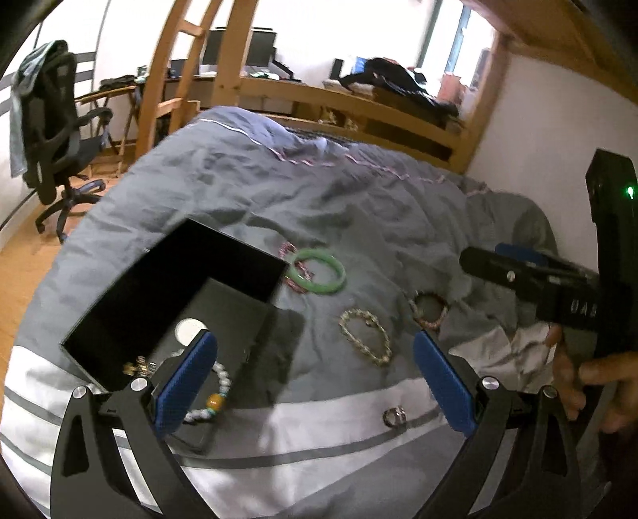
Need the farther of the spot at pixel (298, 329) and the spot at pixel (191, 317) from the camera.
The spot at pixel (298, 329)
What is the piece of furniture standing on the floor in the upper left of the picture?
It is a black office chair with a garment draped over it.
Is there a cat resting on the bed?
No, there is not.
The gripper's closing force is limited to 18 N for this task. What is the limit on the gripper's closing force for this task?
18 N
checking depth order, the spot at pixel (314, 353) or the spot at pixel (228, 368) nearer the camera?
The spot at pixel (228, 368)
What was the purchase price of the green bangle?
The price of the green bangle cannot be determined from the photo.
